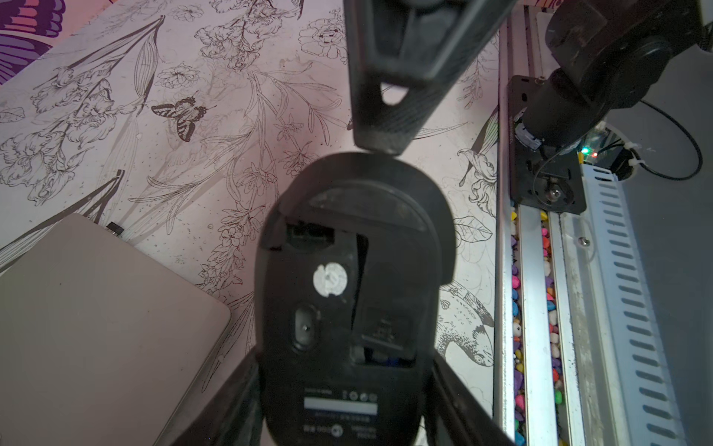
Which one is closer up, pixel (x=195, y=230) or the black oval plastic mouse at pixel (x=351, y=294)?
The black oval plastic mouse at pixel (x=351, y=294).
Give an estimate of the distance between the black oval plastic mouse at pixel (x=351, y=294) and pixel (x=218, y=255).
21.4 centimeters.
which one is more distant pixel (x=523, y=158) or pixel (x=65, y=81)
Pixel (x=65, y=81).
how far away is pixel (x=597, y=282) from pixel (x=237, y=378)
31.6 centimeters.
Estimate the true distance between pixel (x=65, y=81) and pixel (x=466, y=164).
57.2 centimeters.
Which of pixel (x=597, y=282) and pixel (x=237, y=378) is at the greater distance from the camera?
Pixel (x=597, y=282).
